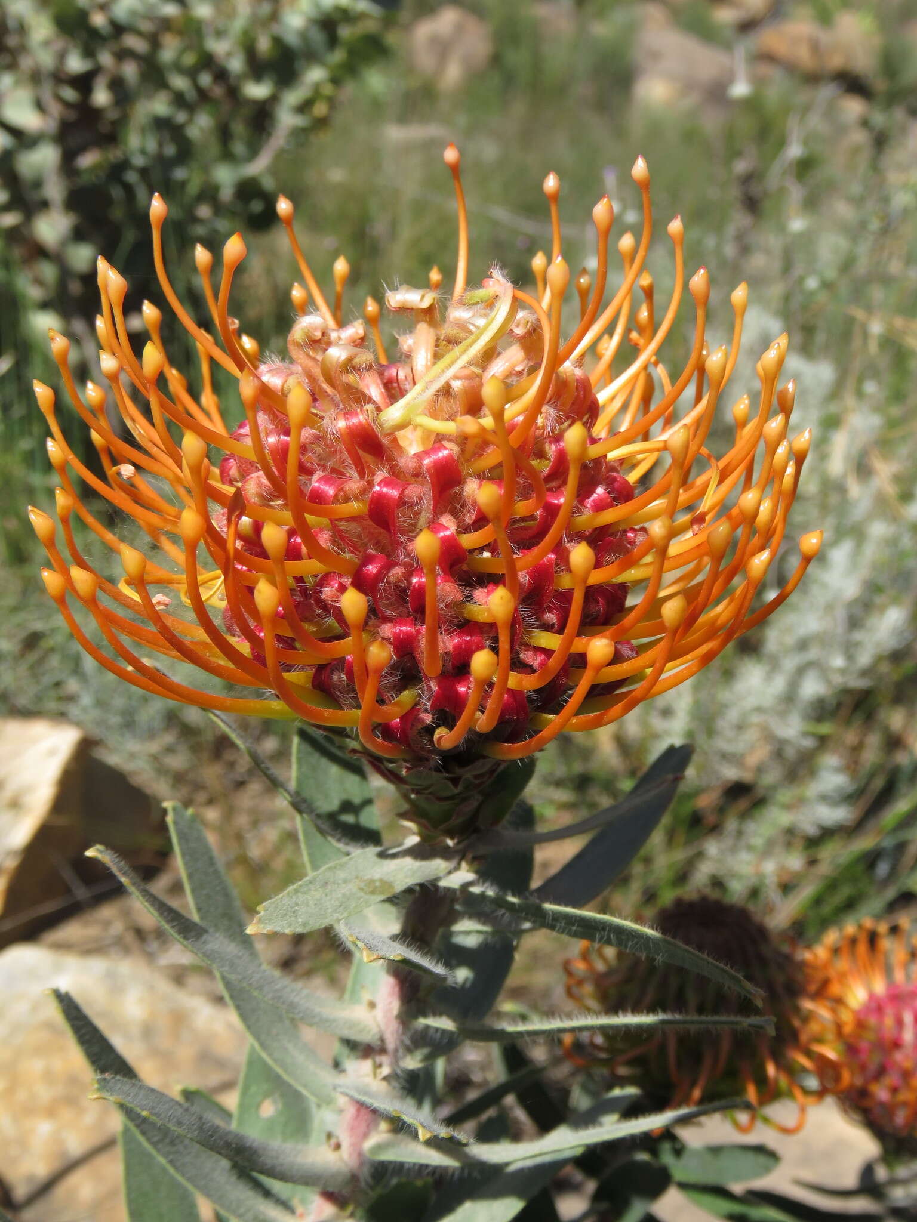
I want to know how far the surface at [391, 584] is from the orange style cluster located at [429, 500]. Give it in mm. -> 11
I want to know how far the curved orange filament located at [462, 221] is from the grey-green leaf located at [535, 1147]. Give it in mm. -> 133
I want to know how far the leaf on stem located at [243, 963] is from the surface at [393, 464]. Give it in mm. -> 69
